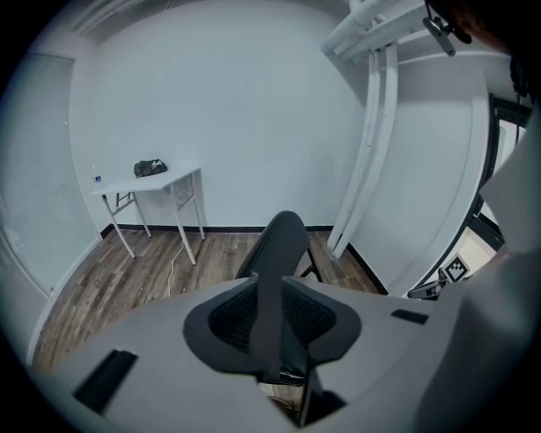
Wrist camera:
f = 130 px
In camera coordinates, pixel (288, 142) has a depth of 108.6 centimeters.
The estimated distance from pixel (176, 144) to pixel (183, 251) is 106.9 centimeters.
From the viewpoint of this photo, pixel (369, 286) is 96.2 centimeters away.
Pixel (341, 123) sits 101.8 centimeters from the camera.
